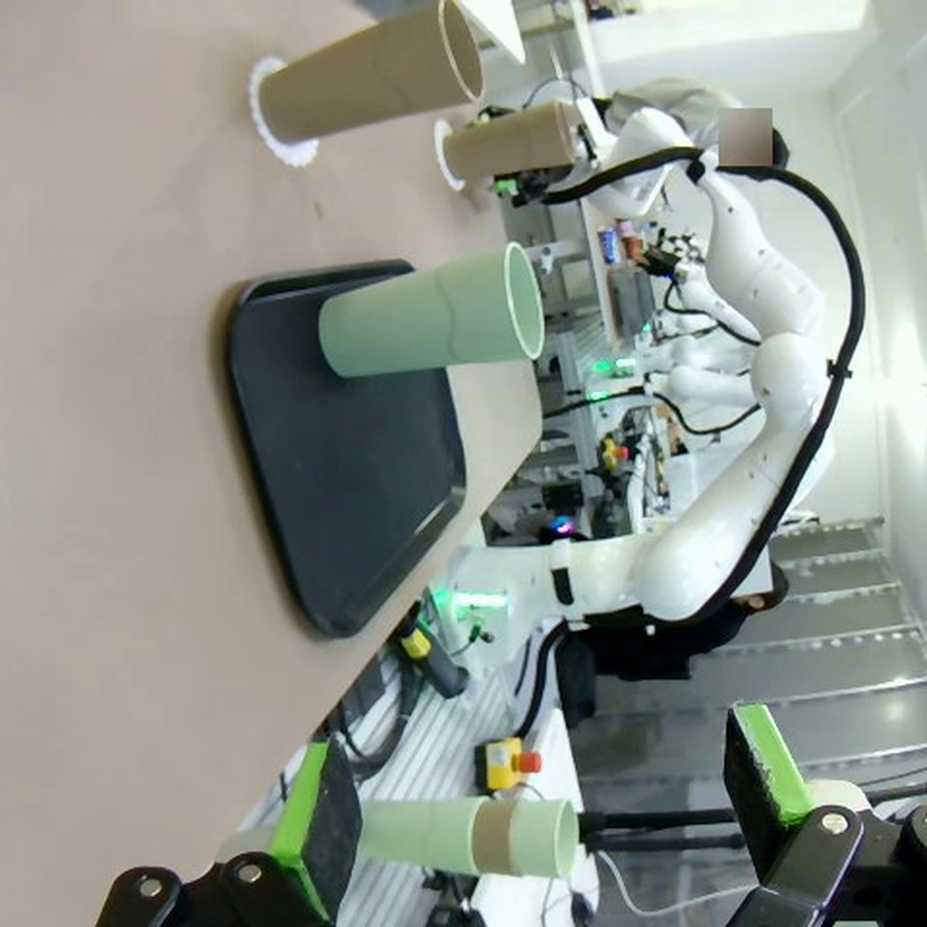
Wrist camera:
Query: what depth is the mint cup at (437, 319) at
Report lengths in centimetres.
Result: It's 49 centimetres away.
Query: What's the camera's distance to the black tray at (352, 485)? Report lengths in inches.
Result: Roughly 22 inches from the viewpoint.
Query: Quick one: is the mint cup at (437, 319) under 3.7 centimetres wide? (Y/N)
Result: N
